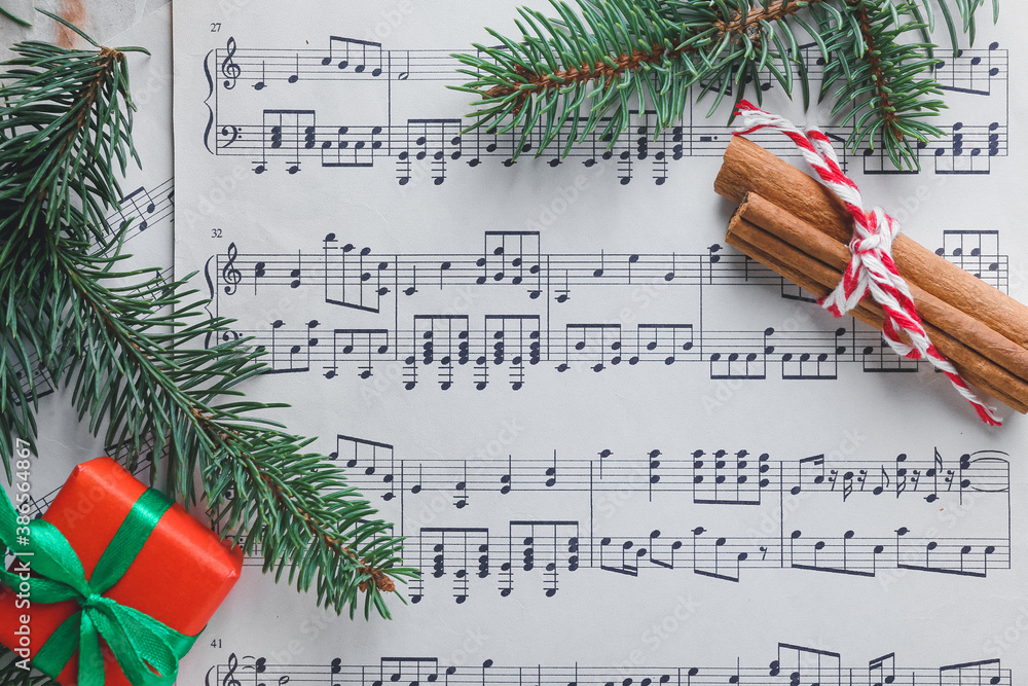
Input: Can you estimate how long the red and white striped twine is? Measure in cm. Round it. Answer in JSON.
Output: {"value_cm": 9}
